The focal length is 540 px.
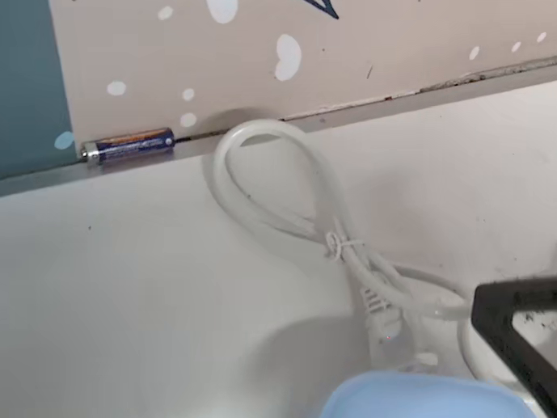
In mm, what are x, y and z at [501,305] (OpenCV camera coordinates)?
(76, 30, 173)

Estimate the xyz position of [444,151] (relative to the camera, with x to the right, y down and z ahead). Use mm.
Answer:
(107, -34, 334)

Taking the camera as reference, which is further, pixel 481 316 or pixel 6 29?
pixel 6 29

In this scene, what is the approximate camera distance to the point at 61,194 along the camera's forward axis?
0.881 ft

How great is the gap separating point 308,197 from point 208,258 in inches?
2.43

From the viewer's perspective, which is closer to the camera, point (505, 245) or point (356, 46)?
point (505, 245)

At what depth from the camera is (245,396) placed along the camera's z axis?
23.4 centimetres

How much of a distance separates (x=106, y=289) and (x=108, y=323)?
0.57 inches

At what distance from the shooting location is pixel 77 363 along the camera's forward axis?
0.231 m

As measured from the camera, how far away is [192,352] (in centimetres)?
24.0

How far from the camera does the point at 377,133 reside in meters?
0.330

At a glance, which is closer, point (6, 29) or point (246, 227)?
point (6, 29)

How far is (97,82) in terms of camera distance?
0.281m

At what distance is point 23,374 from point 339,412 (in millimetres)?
117

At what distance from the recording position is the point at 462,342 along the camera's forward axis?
0.865ft

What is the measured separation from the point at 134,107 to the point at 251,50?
66 millimetres

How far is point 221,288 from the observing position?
0.258 m
